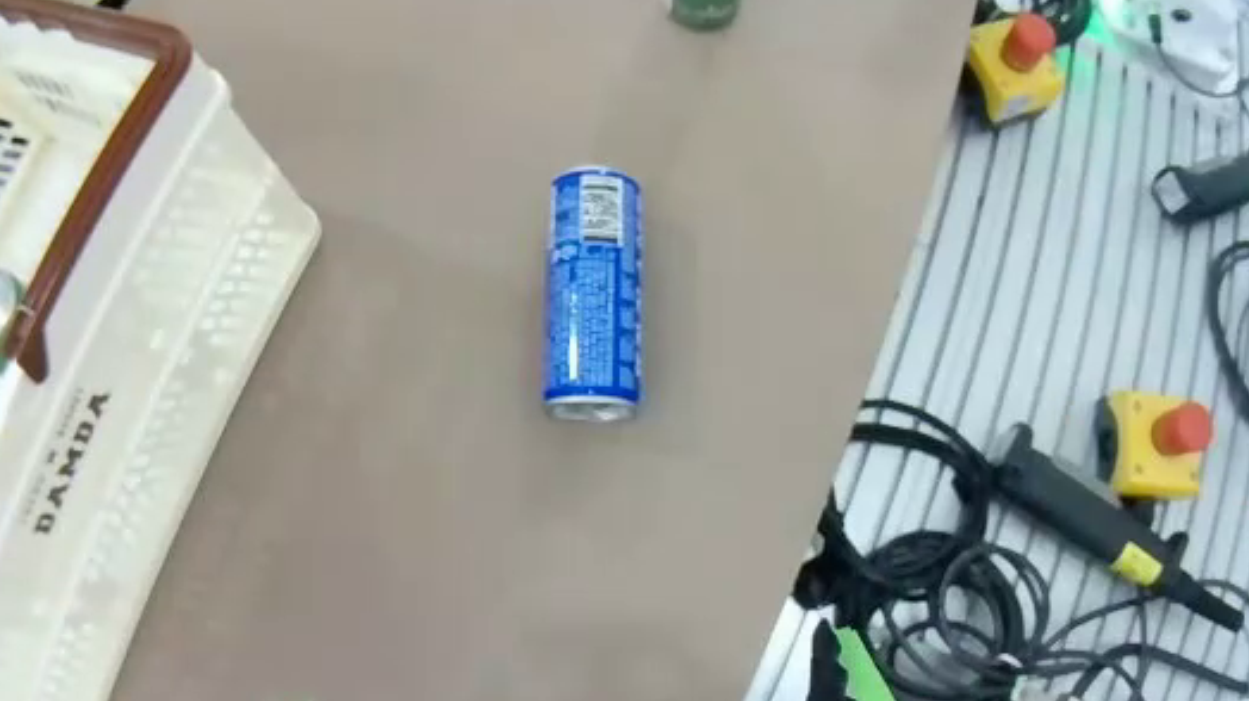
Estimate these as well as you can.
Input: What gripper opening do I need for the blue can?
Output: 48 mm.
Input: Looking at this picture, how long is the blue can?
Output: 133 mm.
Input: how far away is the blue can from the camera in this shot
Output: 417 mm.
